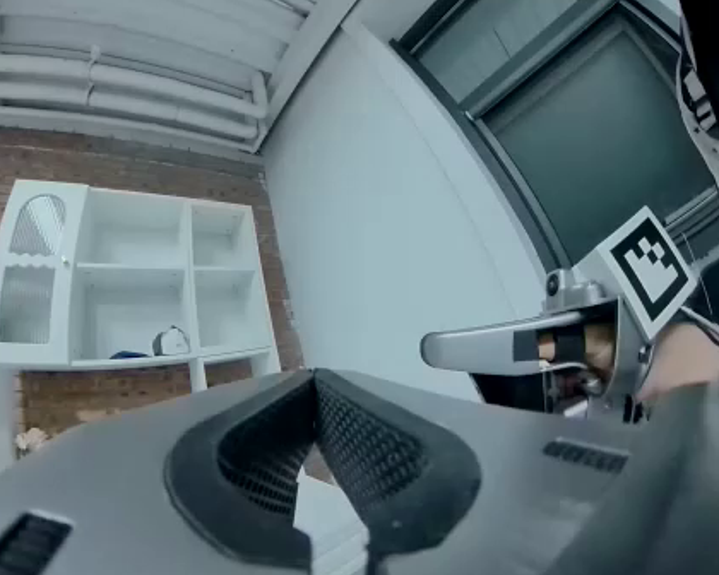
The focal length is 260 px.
What distance is the spot at pixel (158, 391) from the camera at in mm? Spell it out. Answer: Eight hundred thirty millimetres.
Which would the camera see as farther away: the spot at pixel (341, 146) or the spot at pixel (408, 394)? Answer: The spot at pixel (341, 146).
What's the depth of the spot at pixel (344, 137) in this frame in mm? Spell it out. Answer: One thousand sixty-six millimetres.
Distance, the spot at pixel (344, 137) to the spot at pixel (158, 391) in mm? Spell it out. Answer: One thousand three hundred seventy-three millimetres.
Would you say the spot at pixel (158, 233) lies more than 500 millimetres from where the camera is? Answer: Yes.
From the camera, how far is the spot at pixel (221, 103) in mm? Spell it out. Answer: One thousand eight millimetres.
